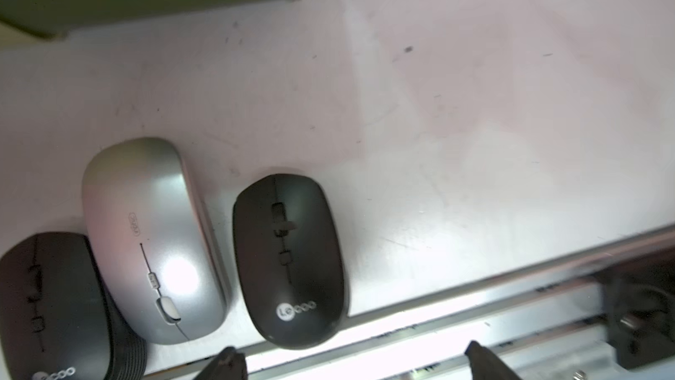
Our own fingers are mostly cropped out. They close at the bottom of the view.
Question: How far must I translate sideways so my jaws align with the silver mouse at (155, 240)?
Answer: My estimate is 4.0 inches to the left.

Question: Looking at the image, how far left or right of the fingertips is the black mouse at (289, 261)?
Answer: Estimate: 1.3 inches to the left.

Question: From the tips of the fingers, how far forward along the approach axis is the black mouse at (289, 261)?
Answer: Approx. 2.3 inches.

